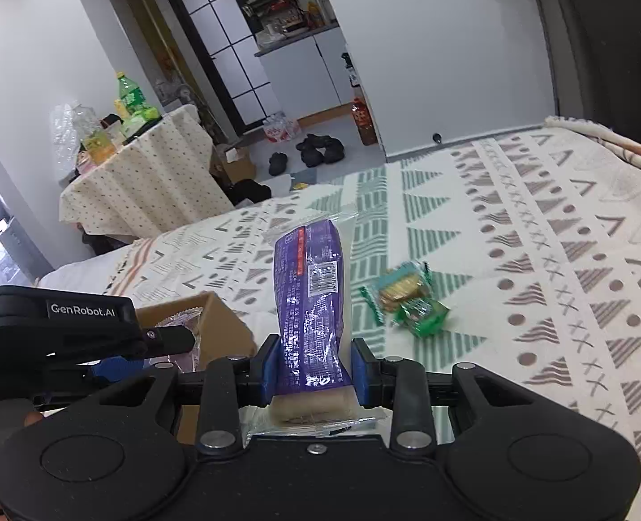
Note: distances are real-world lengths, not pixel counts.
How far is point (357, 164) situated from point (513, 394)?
1.76m

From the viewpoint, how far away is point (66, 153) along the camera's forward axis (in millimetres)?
1354

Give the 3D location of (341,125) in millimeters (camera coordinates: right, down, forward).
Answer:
(157, -998, 2325)

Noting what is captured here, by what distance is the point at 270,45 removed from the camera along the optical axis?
7.306 ft

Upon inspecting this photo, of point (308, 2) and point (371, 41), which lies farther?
point (308, 2)

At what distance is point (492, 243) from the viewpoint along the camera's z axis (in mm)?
354

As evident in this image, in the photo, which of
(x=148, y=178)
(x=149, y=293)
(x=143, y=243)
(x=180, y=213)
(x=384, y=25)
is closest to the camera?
(x=149, y=293)

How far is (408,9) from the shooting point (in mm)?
1053

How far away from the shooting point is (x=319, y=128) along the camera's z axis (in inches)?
96.24

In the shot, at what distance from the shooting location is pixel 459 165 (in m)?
0.50

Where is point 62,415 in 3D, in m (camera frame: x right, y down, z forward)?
(-0.056, 0.033, 0.050)

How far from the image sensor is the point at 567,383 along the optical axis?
0.664 ft

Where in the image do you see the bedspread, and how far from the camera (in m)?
[531,235], 0.336 m

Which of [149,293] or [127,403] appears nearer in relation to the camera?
[127,403]

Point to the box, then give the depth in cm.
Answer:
[217,325], 30.3 cm

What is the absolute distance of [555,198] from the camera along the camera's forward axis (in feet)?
1.17

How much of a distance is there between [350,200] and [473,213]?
0.22 meters

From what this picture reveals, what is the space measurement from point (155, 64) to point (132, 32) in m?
0.46

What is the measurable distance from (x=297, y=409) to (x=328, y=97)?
8.928 ft
